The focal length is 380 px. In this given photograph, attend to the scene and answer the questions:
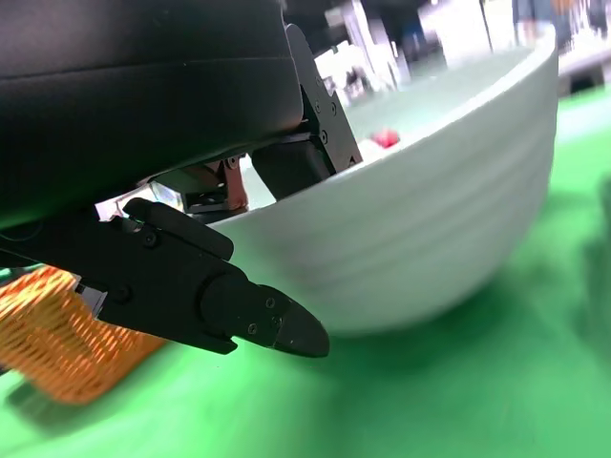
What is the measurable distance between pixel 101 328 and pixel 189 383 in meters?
0.085

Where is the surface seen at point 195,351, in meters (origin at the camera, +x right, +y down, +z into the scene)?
(-0.079, 0.082, 0.252)

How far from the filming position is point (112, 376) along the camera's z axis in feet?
0.856

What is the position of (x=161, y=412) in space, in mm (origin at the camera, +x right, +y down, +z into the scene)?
(-83, 100, 204)

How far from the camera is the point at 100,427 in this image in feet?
0.704

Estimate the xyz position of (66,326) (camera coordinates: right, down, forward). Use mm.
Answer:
(-158, 62, 237)

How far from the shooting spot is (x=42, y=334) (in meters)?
0.229

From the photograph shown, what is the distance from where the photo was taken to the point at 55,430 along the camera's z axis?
23.1cm

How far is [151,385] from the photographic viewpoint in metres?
0.235

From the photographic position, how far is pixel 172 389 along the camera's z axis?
0.220 meters

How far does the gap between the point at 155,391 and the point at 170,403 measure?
0.076 feet

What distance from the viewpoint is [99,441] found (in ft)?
0.666

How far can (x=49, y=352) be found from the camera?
235mm

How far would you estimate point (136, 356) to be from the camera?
277mm
